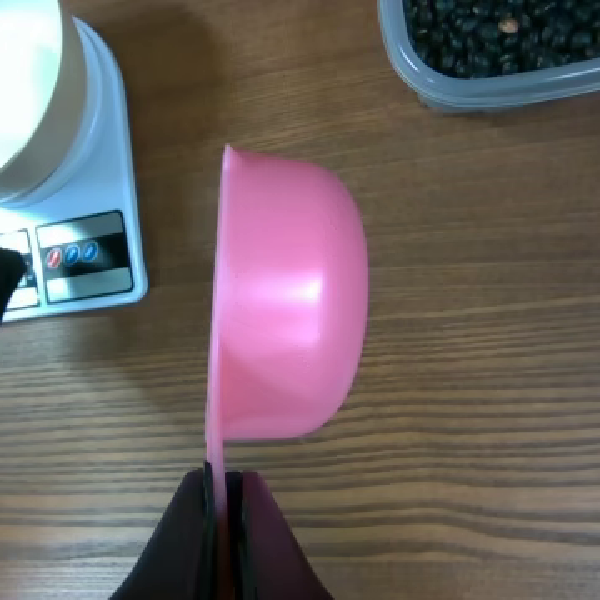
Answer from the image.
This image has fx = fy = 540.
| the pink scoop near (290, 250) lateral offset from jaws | right: 1.2cm |
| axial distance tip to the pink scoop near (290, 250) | 2.0cm |
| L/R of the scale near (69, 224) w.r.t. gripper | left |
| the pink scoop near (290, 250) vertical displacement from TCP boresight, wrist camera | up: 3.9cm |
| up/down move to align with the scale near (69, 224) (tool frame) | down: 3.6cm |
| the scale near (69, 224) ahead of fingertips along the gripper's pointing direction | 28.6cm |
